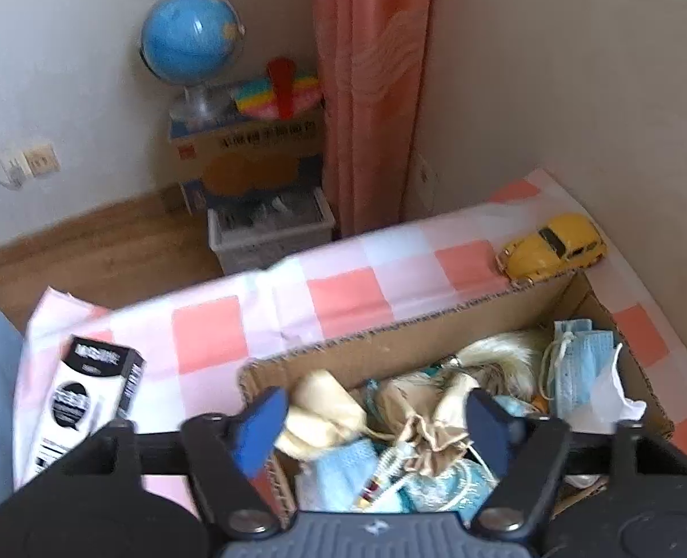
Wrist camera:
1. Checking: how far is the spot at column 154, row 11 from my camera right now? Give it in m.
0.65 m or so.
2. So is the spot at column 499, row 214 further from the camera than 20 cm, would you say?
yes
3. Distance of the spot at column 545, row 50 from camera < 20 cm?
no
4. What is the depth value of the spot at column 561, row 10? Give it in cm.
Depth: 34 cm.
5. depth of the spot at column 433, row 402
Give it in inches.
Roughly 10 in.
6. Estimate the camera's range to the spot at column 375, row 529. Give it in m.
It's roughly 0.06 m from the lens.
